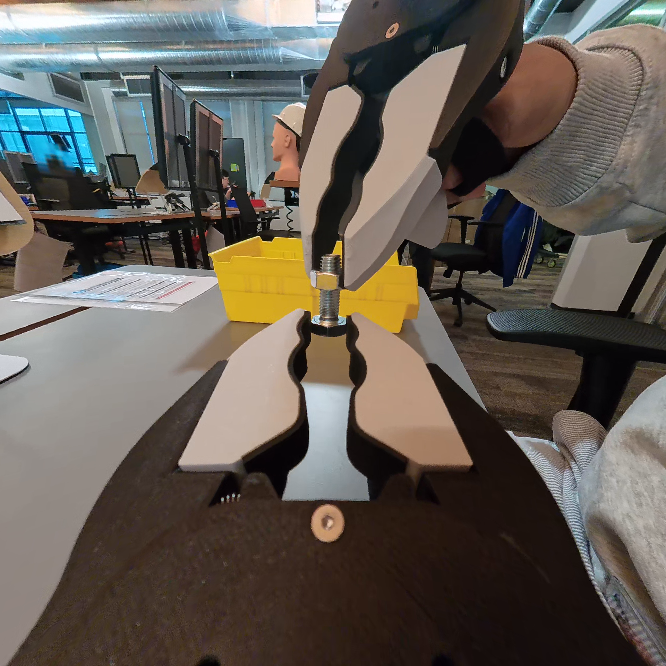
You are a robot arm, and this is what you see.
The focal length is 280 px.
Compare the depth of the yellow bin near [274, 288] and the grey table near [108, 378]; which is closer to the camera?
The closer one is the grey table.

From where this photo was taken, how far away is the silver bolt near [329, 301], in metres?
About 0.128 m.

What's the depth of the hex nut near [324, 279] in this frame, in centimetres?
Somewhere near 12.3 cm.

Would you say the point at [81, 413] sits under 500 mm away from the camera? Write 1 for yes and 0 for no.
1

